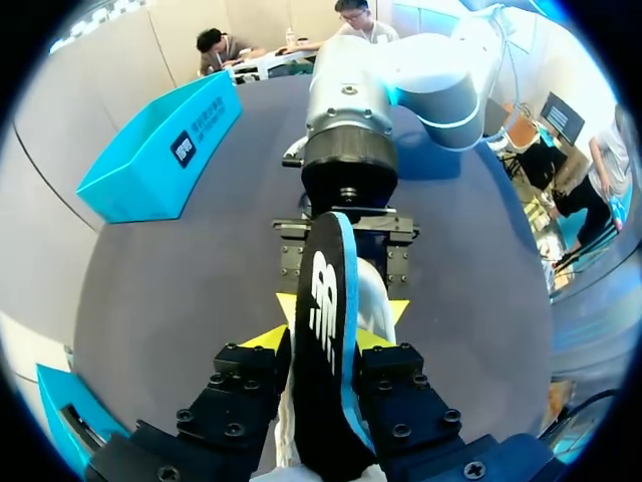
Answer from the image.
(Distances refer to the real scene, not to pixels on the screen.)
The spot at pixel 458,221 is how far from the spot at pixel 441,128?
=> 0.137 m
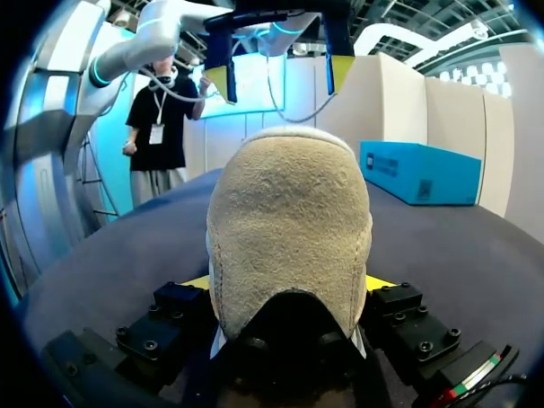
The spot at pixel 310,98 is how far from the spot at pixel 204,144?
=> 1.224 m
